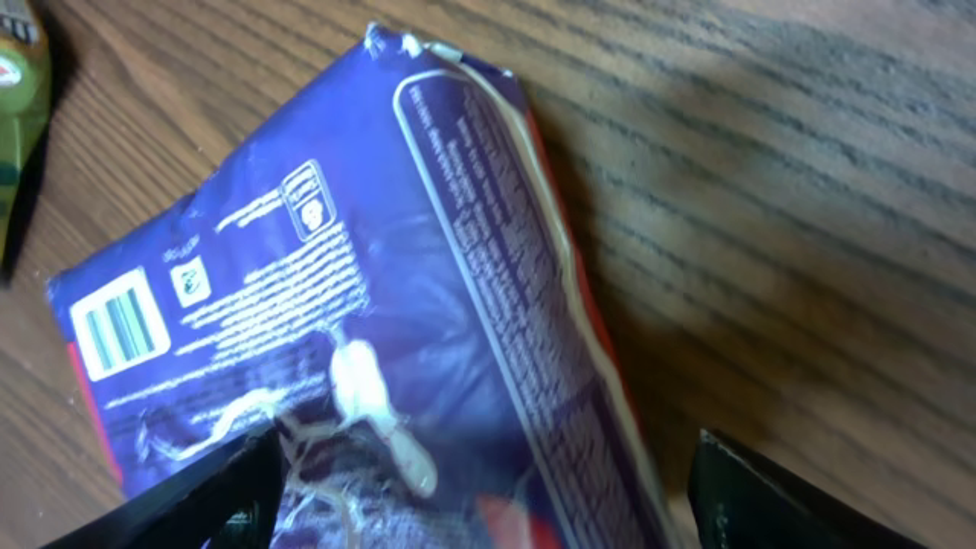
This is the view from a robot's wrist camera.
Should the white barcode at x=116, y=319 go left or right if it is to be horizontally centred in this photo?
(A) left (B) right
B
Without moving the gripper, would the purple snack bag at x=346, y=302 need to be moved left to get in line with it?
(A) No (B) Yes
A
